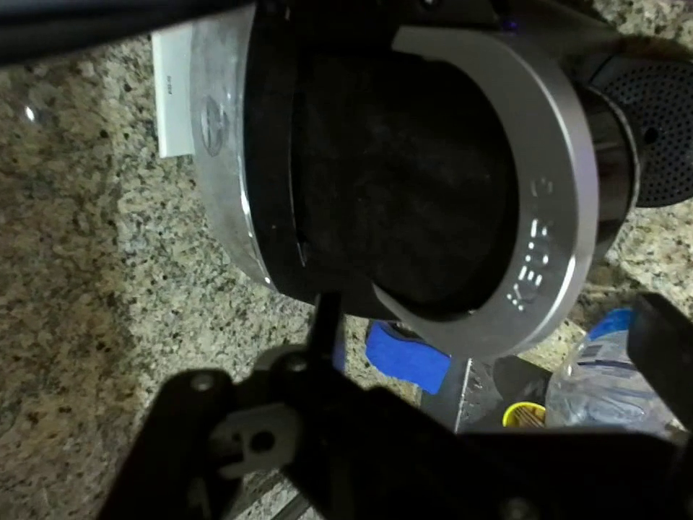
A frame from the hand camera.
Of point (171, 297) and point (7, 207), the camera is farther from point (171, 297).
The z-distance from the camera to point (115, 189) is 42.9 cm.
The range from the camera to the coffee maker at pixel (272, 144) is 29.0 cm.
